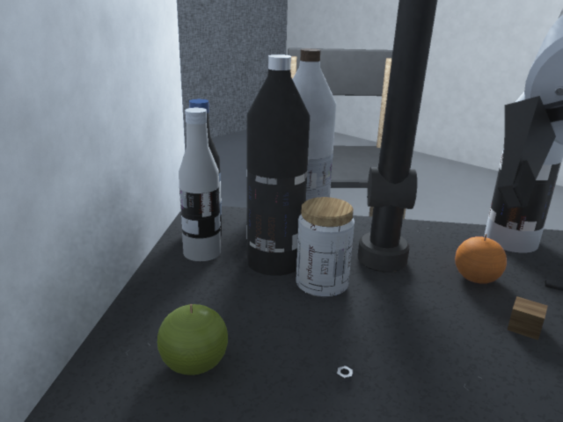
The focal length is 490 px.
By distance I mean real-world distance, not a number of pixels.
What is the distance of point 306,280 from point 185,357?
8.89 inches

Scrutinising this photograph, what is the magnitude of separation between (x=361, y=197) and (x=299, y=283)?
2.126 meters

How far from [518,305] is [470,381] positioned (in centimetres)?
14.0

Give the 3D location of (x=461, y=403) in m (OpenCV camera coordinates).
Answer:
(0.189, 0.202, 0.519)

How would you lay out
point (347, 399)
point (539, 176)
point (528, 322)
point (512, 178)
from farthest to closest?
point (539, 176), point (528, 322), point (347, 399), point (512, 178)

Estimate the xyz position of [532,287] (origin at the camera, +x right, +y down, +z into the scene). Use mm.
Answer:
(371, 113, 730)

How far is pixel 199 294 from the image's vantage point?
690 millimetres

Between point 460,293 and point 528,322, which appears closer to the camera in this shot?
point 528,322

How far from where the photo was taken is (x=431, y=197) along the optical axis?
2.801 metres

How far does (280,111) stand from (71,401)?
1.357ft

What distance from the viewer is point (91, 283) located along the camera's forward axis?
602mm

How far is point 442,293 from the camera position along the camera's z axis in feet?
2.325

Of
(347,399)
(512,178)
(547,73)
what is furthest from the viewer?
(347,399)

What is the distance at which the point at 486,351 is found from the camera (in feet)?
1.955

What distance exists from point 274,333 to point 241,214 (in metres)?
0.360

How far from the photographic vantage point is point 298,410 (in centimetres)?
50.5

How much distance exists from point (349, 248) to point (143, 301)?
0.948 ft

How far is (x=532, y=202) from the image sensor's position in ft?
2.587

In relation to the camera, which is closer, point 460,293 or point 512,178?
point 512,178

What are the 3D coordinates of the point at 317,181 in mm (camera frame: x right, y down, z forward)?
(56, -46, 775)

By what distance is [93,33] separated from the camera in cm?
56.4

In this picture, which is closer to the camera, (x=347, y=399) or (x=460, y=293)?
(x=347, y=399)

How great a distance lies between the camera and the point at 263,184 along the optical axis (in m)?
0.683
